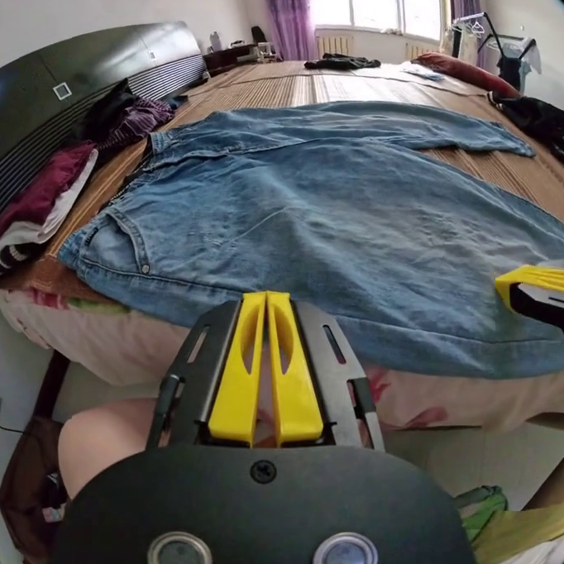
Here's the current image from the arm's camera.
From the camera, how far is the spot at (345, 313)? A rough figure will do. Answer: About 27 cm from the camera.
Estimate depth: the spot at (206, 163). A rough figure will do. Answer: It's 49 cm away.
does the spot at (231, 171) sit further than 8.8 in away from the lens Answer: yes
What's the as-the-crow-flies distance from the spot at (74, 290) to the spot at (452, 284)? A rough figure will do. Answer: It comes to 63 cm.
